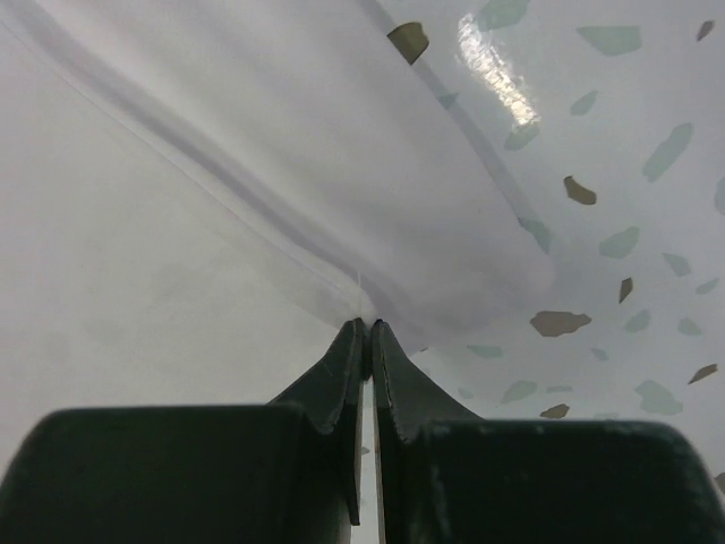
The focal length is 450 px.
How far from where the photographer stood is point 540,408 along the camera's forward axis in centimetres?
19.8

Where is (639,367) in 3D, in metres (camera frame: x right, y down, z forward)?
(0.111, 0.037, 0.184)

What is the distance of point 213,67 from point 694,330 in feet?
0.65

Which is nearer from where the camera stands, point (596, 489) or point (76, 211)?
point (596, 489)

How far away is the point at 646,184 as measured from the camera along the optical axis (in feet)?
0.48

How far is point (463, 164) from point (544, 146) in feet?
0.09

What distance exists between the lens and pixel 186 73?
139mm

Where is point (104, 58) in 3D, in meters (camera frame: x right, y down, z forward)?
(-0.084, -0.069, 0.138)

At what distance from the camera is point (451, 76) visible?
5.32 inches

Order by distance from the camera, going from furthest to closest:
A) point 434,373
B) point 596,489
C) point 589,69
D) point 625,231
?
1. point 434,373
2. point 625,231
3. point 589,69
4. point 596,489

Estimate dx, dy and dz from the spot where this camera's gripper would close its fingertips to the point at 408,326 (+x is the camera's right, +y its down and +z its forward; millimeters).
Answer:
(16, 1, 30)

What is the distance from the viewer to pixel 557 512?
0.03 m

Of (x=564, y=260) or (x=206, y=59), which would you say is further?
(x=564, y=260)

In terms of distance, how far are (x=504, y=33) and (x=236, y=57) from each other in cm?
8.1

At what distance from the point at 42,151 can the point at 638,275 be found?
219 millimetres

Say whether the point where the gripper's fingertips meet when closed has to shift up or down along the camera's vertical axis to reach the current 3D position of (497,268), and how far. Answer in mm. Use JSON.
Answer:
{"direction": "up", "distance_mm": 22}

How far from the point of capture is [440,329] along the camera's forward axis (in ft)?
0.59

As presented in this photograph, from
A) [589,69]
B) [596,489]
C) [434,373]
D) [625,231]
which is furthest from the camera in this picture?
[434,373]

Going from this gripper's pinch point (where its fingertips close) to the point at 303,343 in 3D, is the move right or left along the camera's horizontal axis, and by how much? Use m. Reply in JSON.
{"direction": "left", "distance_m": 0.028}

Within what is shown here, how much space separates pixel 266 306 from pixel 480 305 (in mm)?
85

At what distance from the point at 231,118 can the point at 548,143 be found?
10.3cm

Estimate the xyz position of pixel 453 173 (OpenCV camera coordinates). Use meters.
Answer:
(0.028, -0.035, 0.150)

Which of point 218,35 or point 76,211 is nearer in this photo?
point 218,35

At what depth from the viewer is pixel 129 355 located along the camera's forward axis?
0.654 feet

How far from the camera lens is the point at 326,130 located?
5.70 inches

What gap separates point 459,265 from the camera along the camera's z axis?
0.17 m

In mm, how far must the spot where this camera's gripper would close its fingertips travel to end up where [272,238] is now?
51
